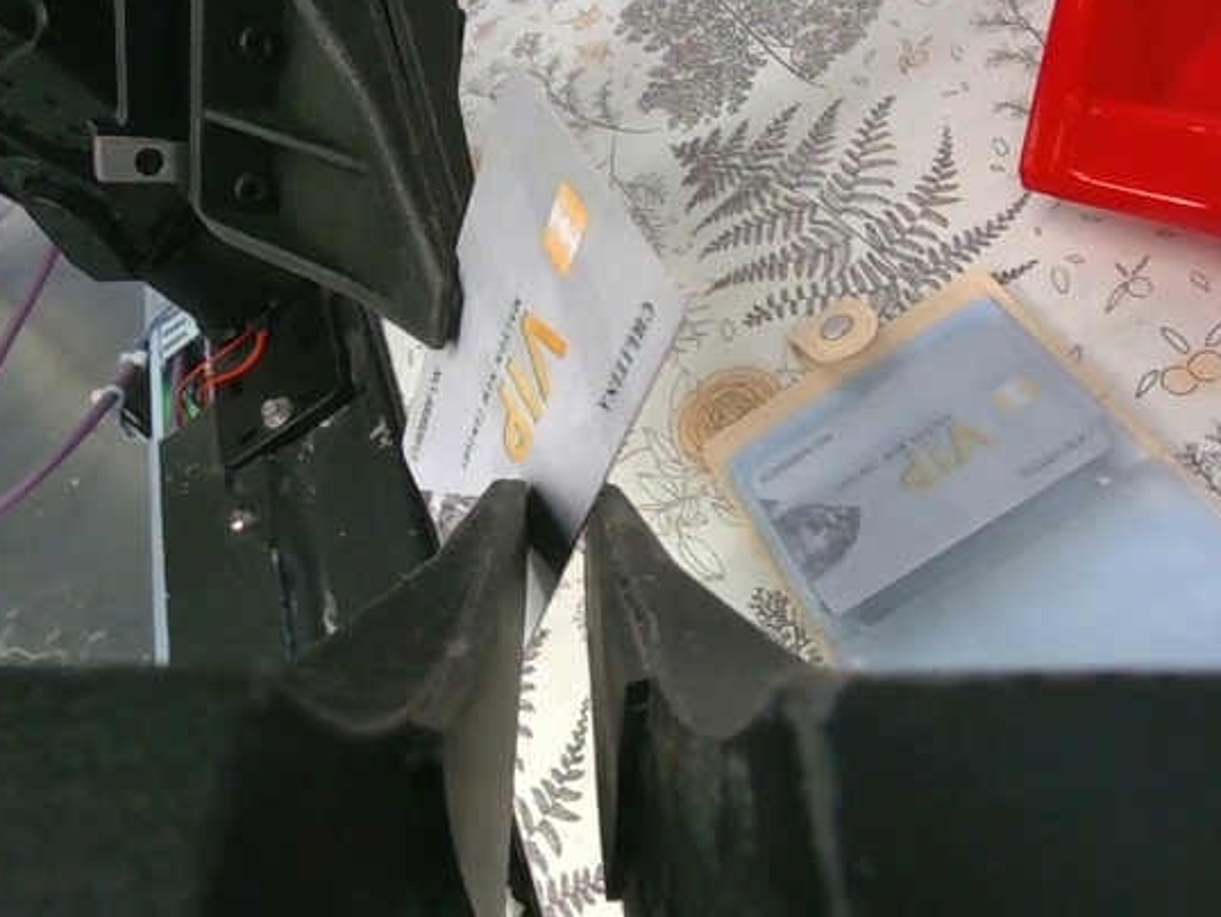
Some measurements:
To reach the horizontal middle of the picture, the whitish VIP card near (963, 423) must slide left.
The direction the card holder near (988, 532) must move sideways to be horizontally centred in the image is left.
